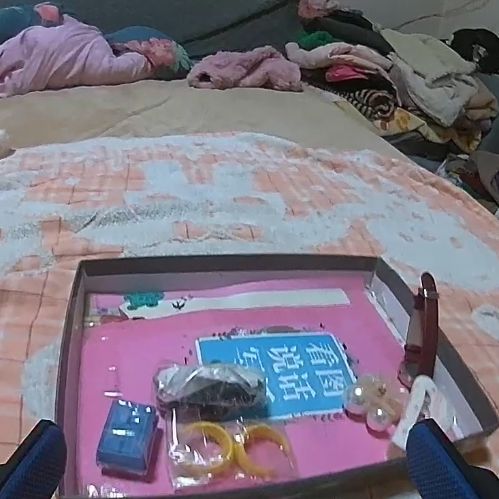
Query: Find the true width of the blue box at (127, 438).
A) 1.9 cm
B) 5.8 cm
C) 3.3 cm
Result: C
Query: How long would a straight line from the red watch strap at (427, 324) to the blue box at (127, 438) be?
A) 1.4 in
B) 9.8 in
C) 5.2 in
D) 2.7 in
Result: B
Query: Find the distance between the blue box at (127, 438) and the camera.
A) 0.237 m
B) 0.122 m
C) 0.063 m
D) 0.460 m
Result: A
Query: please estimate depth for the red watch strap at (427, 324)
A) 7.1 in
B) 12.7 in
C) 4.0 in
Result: B
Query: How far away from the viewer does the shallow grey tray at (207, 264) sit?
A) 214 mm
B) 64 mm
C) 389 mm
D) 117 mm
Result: C
